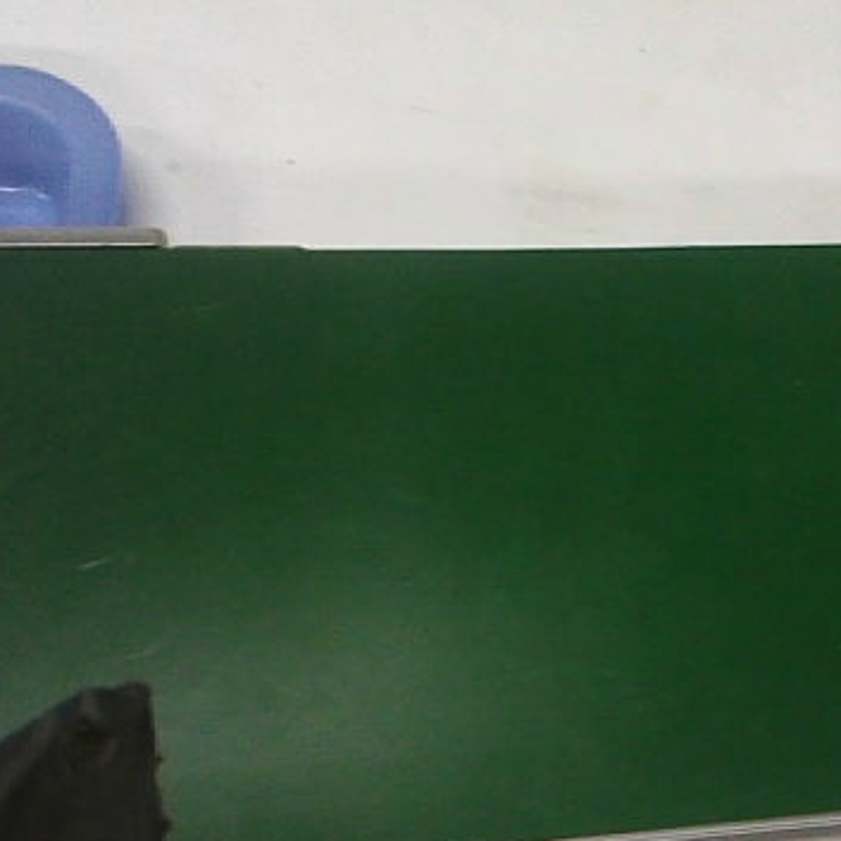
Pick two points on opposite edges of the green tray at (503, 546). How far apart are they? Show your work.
Actual size ≈ 14.6 cm
Edges: (579, 254), (583, 835)
Size in pixels = √((583 − 579)² + (835 − 254)²) = 581 px
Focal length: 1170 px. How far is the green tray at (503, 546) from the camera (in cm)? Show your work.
Distance from the camera = focal length × actual size ÷ size in pixels = 1170 × 14.6 ÷ 581 = 29.4 cm
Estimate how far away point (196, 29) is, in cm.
39.2
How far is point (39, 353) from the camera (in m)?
0.273
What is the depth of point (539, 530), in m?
0.276
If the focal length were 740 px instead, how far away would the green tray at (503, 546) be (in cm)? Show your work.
Distance from the camera = focal length × actual size ÷ size in pixels = 740 × 14.6 ÷ 581 = 18.6 cm
